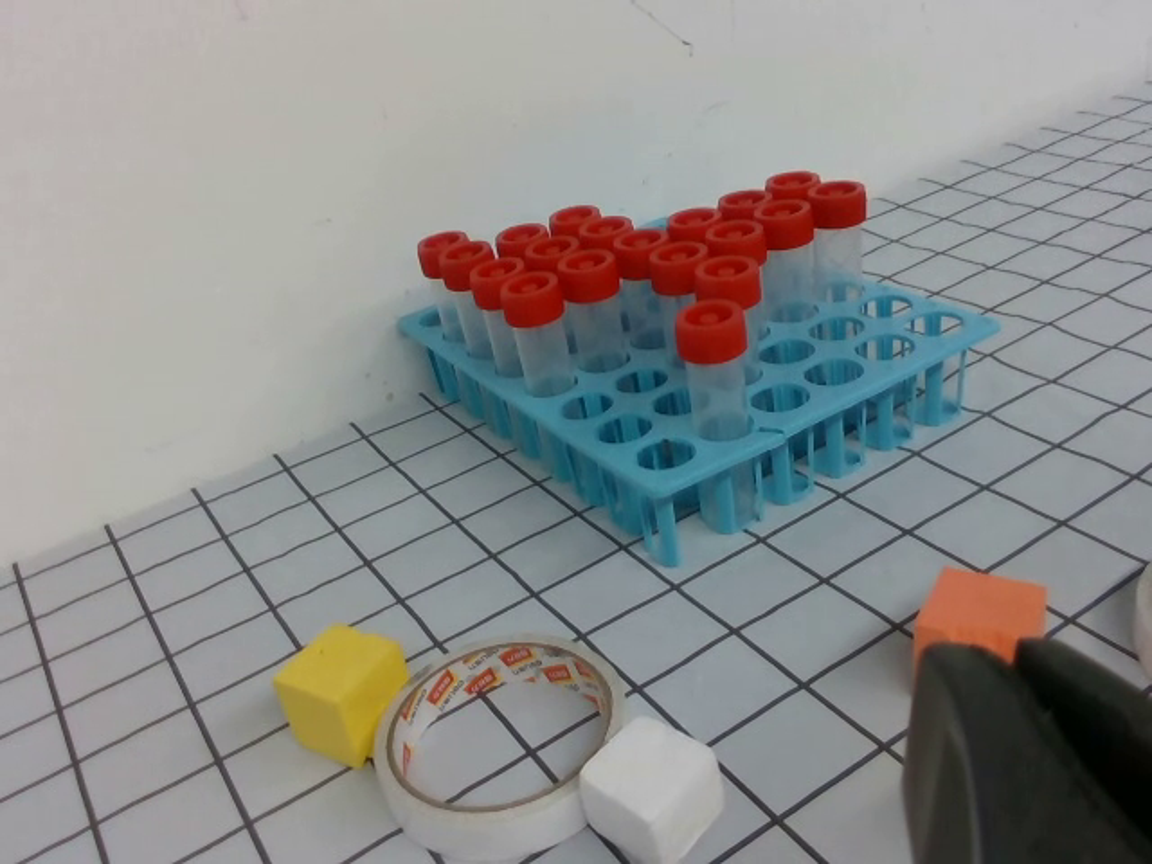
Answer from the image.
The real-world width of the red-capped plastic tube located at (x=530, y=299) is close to 2.9 cm.
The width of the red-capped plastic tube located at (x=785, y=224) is 2.5 cm.
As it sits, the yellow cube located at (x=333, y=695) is 3.4 cm tall.
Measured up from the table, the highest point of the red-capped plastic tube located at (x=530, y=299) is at 10.8 cm.
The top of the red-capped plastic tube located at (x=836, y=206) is 11.1 cm above the table.
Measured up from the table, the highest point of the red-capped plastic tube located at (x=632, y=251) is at 11.0 cm.
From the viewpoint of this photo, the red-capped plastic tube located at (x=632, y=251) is 53.4 cm away.
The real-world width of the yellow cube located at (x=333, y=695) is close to 4.0 cm.
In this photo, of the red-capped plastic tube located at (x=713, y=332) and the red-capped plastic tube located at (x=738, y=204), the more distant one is the red-capped plastic tube located at (x=738, y=204).
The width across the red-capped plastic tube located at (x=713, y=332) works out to 2.8 cm.
